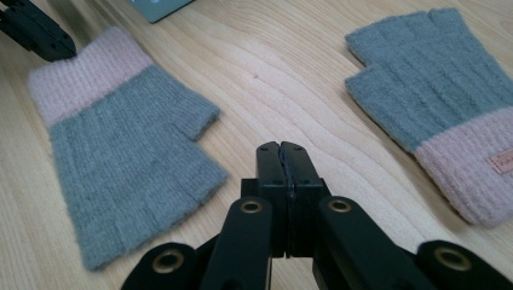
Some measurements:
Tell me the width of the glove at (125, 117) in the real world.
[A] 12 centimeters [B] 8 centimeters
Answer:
[A]
